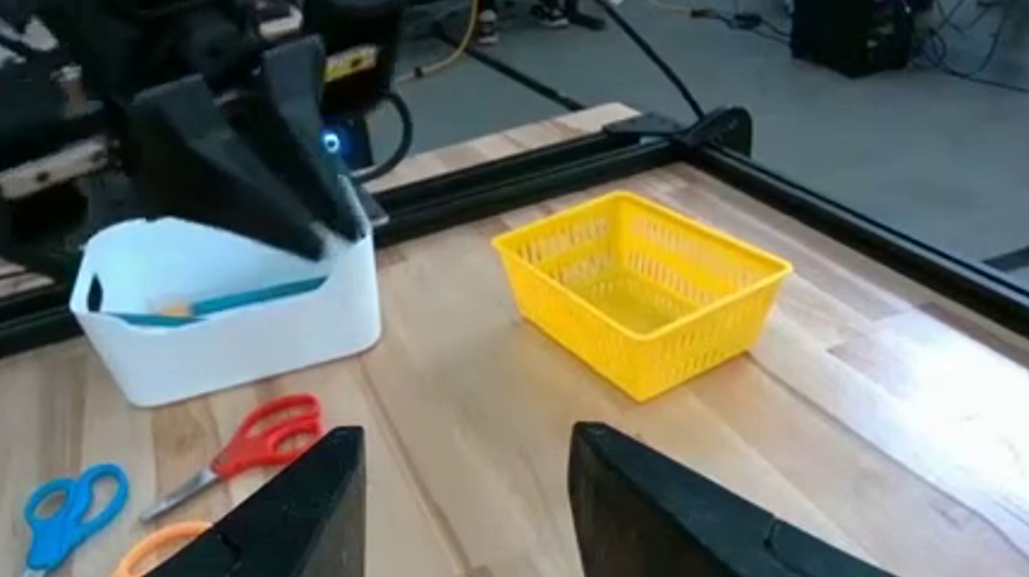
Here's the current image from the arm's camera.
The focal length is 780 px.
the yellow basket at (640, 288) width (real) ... 17 cm.
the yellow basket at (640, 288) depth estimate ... 54 cm.
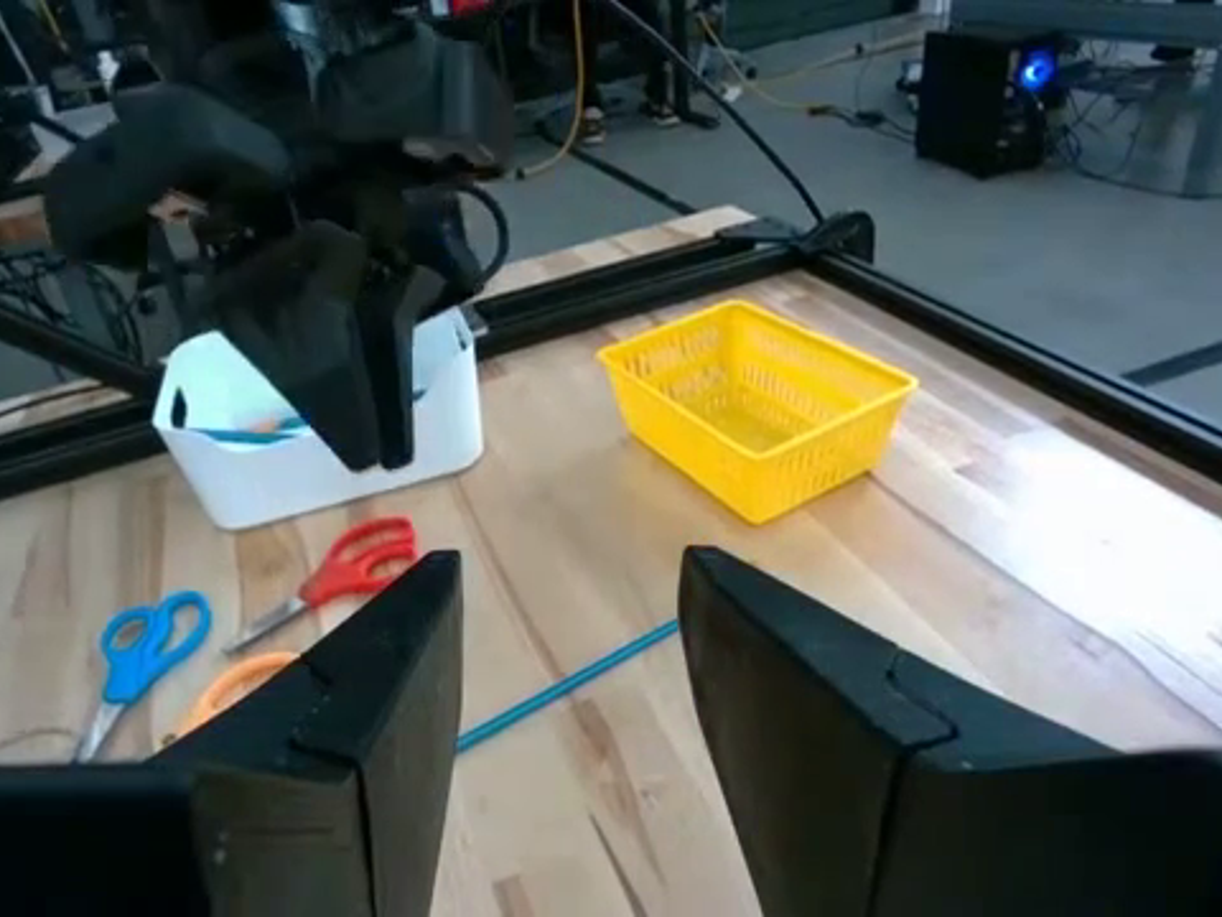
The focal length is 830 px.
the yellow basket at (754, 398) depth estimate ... 54 cm.
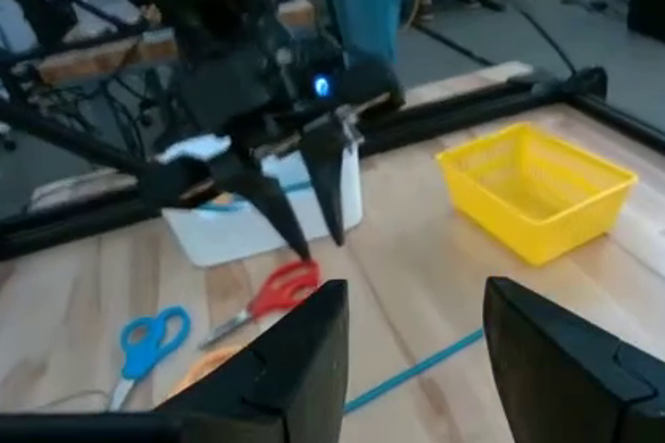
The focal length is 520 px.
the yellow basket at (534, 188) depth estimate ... 53 cm.
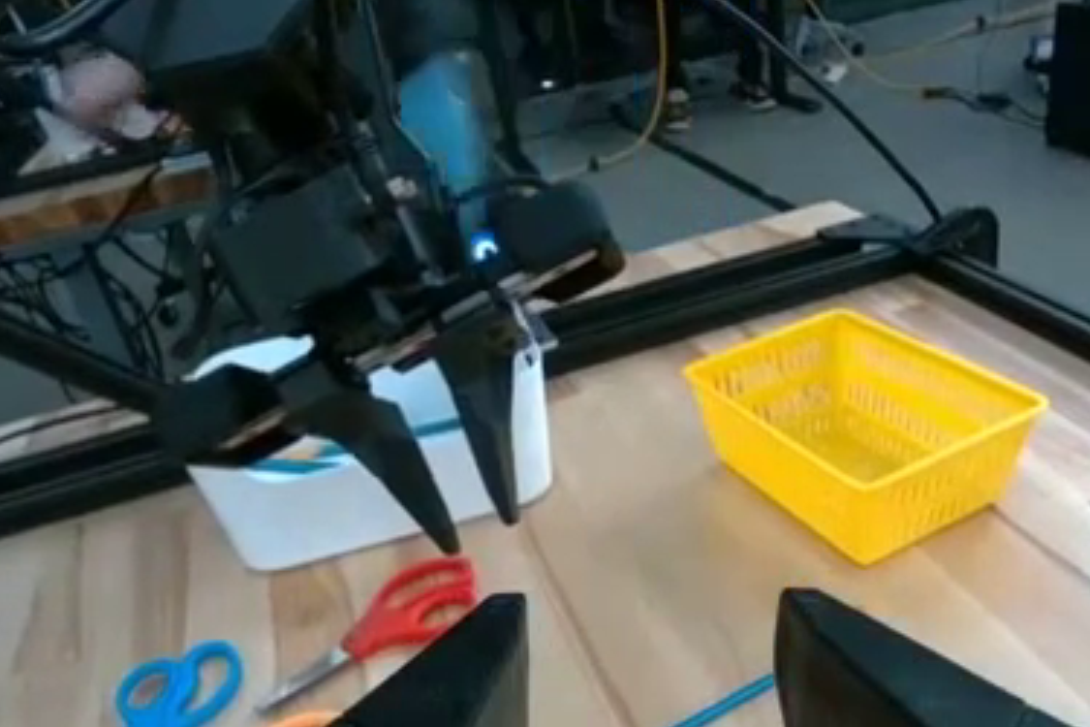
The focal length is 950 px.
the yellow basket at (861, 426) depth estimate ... 54 cm.
